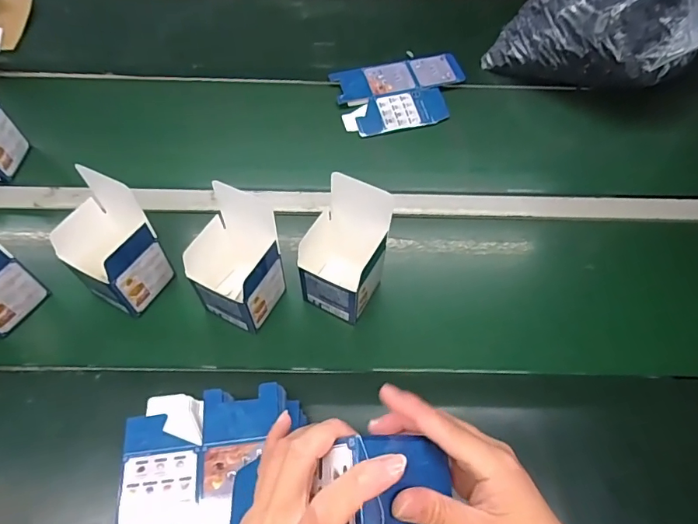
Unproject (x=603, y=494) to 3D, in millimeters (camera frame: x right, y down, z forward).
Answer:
(290, 265, 527)

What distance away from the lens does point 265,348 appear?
60.0cm

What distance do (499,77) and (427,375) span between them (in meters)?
0.56

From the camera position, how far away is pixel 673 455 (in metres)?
0.56

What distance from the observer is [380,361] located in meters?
0.61

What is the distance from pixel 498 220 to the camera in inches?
27.35

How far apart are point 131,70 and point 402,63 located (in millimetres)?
478

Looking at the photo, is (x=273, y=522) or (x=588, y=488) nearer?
(x=273, y=522)

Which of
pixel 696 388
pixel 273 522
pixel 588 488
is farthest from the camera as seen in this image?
pixel 696 388

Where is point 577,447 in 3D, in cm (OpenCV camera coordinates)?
(26.9, 21.9, 54.6)

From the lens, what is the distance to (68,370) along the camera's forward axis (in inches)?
22.40

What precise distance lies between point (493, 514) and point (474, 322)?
391 millimetres

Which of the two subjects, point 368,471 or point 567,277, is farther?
point 567,277

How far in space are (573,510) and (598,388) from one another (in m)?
0.14

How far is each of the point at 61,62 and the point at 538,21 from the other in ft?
2.75

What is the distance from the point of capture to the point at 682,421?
1.879ft

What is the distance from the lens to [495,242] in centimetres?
68.1

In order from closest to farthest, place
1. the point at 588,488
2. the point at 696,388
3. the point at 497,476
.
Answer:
the point at 497,476 → the point at 588,488 → the point at 696,388

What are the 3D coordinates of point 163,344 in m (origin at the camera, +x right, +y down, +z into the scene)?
(-0.241, 0.107, 0.601)

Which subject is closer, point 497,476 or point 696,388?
point 497,476

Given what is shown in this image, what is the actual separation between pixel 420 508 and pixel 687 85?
902 millimetres

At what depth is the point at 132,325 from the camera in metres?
0.61

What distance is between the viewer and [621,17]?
2.402 ft
